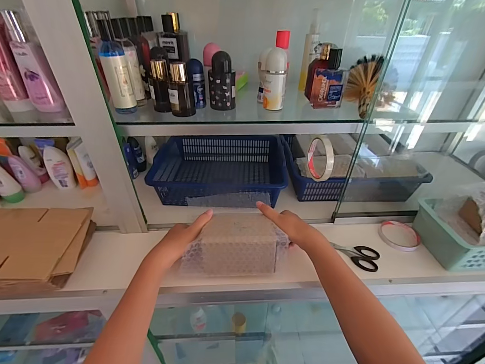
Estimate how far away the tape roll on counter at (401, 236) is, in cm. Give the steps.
Edges: (379, 226), (419, 245)
Physical size ≈ 9.9 cm
Size in the image = √((419 − 379)² + (245 − 226)²) = 44 px
Focal length ≈ 240 px
Distance = focal length × physical size ÷ size in the image = 240 × 9.9 ÷ 44 = 54.0 cm
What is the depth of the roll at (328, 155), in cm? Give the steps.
Edges: (320, 135), (320, 181)
Physical size ≈ 9.4 cm
Size in the image = 181 − 135 = 46 px
Distance = focal length × physical size ÷ size in the image = 240 × 9.4 ÷ 46 = 49.0 cm
